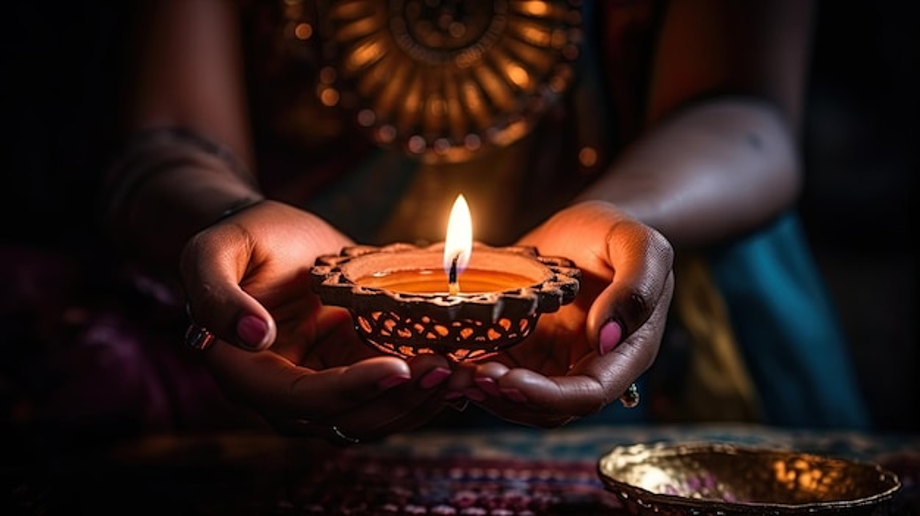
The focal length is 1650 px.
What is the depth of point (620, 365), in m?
0.744
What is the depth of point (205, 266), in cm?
71.4
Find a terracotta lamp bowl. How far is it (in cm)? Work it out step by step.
Location: (429, 307)
Opposite edges: (315, 290), (570, 299)
Span in pixels = √((570 − 315)² + (299 − 290)²) = 255 px
Real span ≈ 11.0 cm
Distance from the camera = focal length × real span / span in pixels = 1650 × 11.0 / 255 = 71.2 cm
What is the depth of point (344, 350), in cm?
81.8
